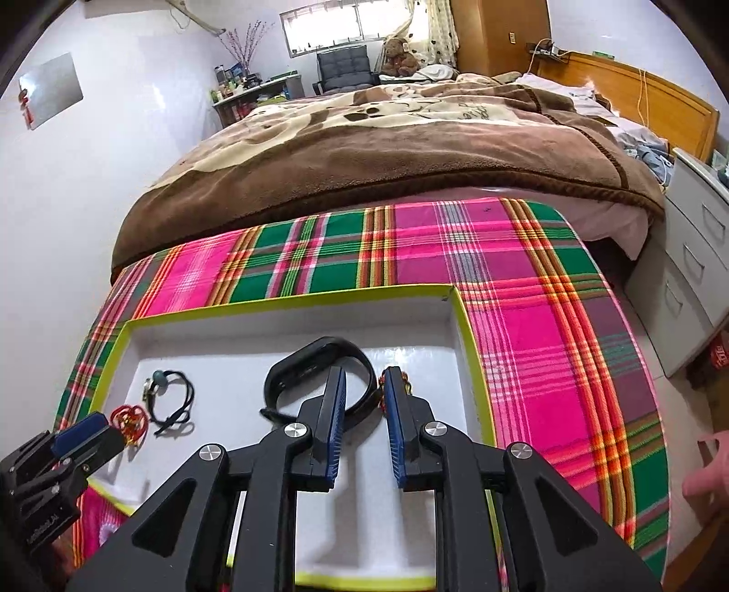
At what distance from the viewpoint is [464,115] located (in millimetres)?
709

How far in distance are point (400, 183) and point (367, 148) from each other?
5.34 inches

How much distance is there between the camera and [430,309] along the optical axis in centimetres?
16.6

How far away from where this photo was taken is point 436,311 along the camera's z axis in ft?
0.543

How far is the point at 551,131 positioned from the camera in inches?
20.73

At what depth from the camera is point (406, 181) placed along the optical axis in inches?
20.26

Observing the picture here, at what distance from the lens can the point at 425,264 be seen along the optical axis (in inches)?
8.46

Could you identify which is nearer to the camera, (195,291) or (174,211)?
(195,291)

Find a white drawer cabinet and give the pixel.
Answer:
[697,255]

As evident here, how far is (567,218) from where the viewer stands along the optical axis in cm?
49.9

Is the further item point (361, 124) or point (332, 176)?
point (361, 124)

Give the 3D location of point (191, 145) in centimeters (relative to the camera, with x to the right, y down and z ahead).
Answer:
(-131.7, -123.7, 160.1)

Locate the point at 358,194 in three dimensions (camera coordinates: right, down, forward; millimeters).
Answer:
(-8, -225, 534)

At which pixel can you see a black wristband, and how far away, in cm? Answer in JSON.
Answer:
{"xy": [315, 360], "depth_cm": 16.0}

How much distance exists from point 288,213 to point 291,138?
282 millimetres

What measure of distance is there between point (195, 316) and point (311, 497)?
5.94 inches

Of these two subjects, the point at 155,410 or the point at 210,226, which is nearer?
the point at 155,410

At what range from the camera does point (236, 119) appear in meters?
1.969

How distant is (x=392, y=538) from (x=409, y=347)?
0.370 ft

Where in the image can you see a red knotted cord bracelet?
[130, 419]
